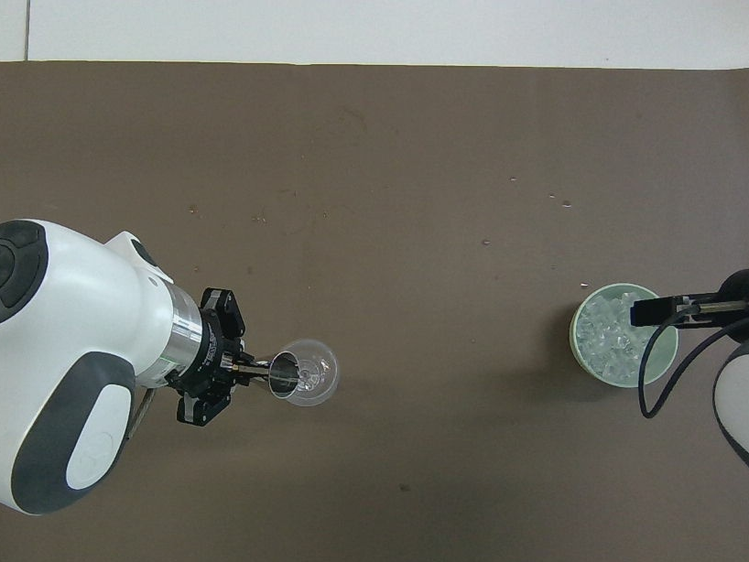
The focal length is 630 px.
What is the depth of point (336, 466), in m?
0.84
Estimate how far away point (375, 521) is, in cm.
83.2
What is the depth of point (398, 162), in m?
0.88
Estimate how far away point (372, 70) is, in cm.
89.2
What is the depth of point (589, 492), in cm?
83.7
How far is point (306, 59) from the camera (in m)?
0.90
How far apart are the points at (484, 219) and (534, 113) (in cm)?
16.8
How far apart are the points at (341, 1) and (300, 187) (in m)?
0.29
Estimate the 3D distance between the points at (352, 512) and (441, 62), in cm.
64.3
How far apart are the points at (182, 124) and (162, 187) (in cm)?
9.5
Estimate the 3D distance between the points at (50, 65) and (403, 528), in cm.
80.8
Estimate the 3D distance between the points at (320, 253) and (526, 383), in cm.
33.1
